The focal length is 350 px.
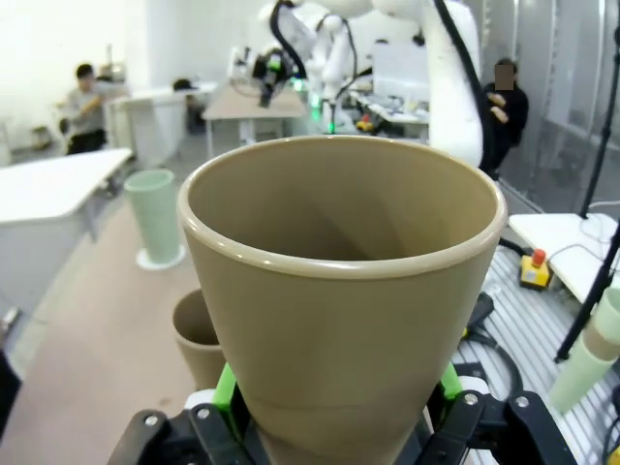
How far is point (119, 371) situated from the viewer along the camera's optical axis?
0.413 metres

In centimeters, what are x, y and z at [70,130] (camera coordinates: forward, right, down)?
(263.3, -223.1, -98.7)

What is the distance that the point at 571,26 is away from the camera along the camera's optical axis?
6.537ft

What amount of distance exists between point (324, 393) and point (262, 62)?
833 mm

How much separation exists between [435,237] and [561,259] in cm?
95.4

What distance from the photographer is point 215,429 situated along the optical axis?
85 mm

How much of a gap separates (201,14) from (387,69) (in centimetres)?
338.0

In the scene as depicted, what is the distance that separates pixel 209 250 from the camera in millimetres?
64

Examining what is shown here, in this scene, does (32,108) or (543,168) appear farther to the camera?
(32,108)

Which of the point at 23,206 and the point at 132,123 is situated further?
the point at 132,123

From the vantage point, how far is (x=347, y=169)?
0.123 metres

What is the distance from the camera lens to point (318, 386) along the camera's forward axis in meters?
0.075

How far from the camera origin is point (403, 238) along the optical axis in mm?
125

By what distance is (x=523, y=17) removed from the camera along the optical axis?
8.446 feet

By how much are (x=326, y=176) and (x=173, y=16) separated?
4673 millimetres

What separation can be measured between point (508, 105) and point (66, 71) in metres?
4.849

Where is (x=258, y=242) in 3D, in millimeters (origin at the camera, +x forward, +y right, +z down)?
(120, -18, 2)

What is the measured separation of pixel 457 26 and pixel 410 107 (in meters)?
1.657

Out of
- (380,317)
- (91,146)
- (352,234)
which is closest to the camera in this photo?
(380,317)

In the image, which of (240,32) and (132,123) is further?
(240,32)

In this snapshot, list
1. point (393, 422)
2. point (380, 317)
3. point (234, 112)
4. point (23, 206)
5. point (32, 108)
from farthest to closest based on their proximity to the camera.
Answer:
1. point (32, 108)
2. point (234, 112)
3. point (23, 206)
4. point (393, 422)
5. point (380, 317)

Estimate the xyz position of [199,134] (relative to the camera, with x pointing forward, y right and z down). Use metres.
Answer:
(4.438, -1.497, -1.373)

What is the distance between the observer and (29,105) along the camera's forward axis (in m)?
3.336
